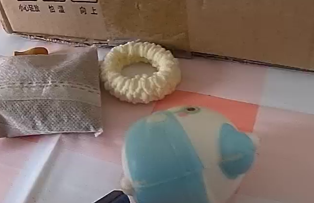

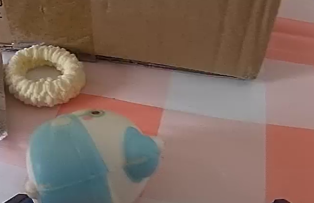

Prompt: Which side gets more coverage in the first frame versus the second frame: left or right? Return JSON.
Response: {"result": "left"}

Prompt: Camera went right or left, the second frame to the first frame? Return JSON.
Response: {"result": "left"}

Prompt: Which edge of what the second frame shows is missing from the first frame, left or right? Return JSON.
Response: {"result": "right"}

